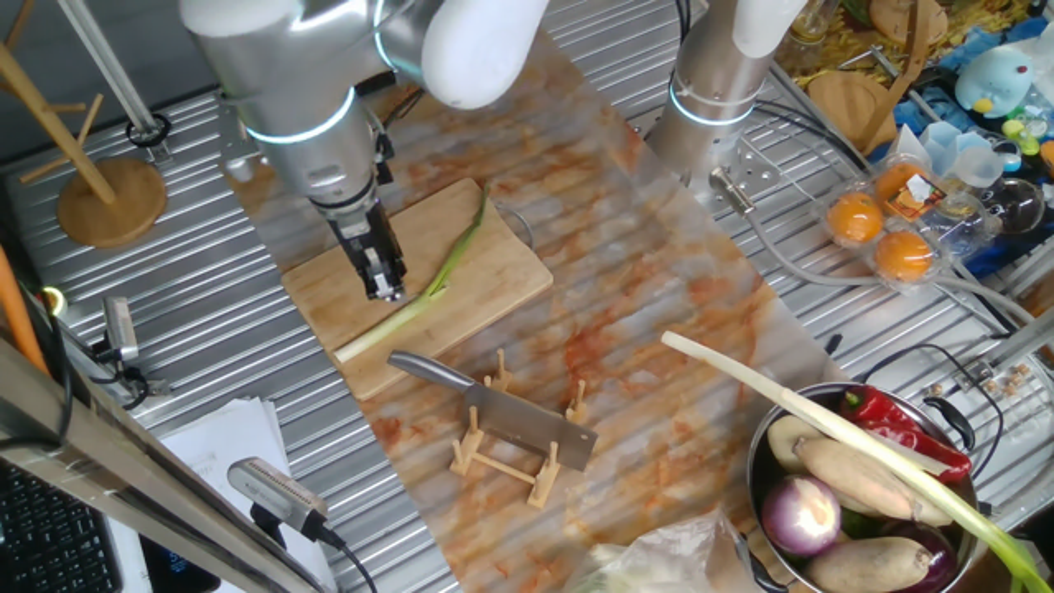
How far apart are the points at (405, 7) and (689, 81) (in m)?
0.583
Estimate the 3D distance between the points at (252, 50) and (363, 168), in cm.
16.3
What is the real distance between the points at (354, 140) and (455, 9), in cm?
18.1
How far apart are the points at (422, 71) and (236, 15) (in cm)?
13.6
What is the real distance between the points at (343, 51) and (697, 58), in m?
0.569
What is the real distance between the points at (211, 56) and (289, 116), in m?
0.072
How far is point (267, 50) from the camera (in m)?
0.569
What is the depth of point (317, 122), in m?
0.637
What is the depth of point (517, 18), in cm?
57.4
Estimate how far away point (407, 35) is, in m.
0.570
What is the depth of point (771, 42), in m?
0.968
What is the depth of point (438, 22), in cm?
55.1
